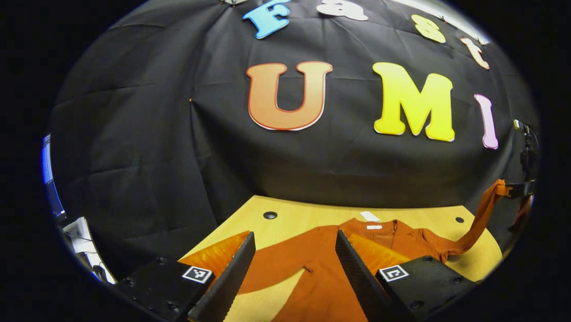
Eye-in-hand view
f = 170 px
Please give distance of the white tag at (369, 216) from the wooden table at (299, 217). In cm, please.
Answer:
27.2 centimeters
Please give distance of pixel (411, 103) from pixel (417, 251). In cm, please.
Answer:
54.0 centimeters
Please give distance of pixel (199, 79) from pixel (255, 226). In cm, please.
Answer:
72.8 centimeters
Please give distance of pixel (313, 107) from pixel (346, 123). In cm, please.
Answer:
12.4 centimeters
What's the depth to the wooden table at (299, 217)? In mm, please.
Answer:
580 millimeters
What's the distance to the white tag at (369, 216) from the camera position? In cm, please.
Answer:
54.5 centimeters
